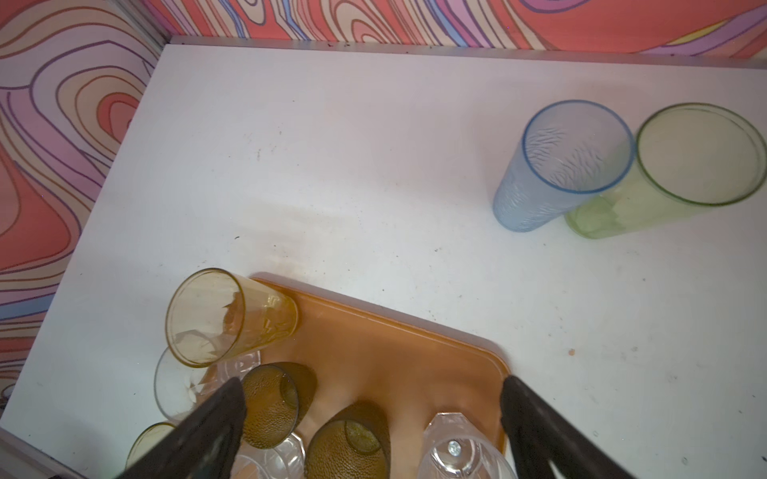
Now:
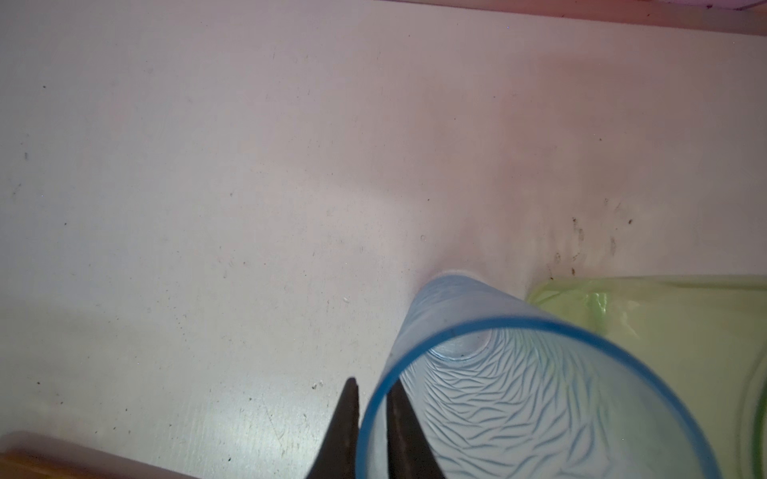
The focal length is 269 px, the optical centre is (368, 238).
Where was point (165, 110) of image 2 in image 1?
[356, 110]
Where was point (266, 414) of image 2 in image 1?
[406, 265]
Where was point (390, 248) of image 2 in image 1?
[481, 176]
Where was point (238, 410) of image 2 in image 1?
[389, 262]
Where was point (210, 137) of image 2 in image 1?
[380, 122]
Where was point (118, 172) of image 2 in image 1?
[329, 139]
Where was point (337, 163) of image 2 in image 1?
[450, 134]
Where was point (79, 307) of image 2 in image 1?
[301, 206]
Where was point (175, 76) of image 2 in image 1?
[363, 94]
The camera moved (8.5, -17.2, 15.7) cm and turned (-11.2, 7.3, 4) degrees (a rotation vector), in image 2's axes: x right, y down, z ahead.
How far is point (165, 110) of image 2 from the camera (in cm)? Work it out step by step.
Match in image 1: (356, 110)
Lens distortion: small, but non-square pixels can throw off triangulation
Depth by eye ≈ 23.1 cm
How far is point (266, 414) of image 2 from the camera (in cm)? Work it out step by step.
Match in image 1: (406, 265)
Lens distortion: small, but non-square pixels can throw off triangulation
Depth by eye ≈ 21.3 cm
